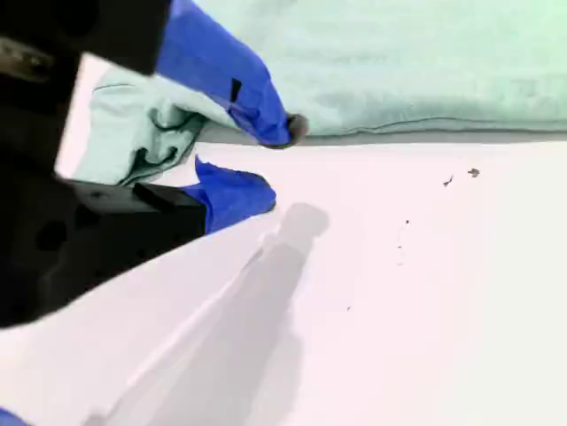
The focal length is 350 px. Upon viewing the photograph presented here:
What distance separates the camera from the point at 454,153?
129mm

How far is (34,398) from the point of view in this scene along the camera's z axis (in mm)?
144

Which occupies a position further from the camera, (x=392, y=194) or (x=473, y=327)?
(x=392, y=194)

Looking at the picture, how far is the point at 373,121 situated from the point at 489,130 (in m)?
0.045

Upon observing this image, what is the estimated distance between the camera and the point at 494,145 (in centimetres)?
12.4

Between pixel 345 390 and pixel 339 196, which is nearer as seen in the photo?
pixel 345 390

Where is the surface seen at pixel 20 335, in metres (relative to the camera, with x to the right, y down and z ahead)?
(-0.133, 0.059, 0.173)

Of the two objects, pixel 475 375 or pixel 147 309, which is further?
pixel 147 309

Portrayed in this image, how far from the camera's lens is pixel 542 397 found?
8.0 centimetres

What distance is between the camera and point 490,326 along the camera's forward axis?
3.64 inches

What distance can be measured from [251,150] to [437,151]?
0.301ft

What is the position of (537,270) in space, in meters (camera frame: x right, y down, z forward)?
(0.069, 0.014, 0.094)

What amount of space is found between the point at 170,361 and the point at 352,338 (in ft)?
0.227

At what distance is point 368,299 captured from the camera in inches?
4.33

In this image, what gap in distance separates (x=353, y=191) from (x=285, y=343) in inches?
2.42

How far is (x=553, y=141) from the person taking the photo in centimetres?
11.5

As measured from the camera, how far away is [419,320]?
0.100 m

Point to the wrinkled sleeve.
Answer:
(134,133)
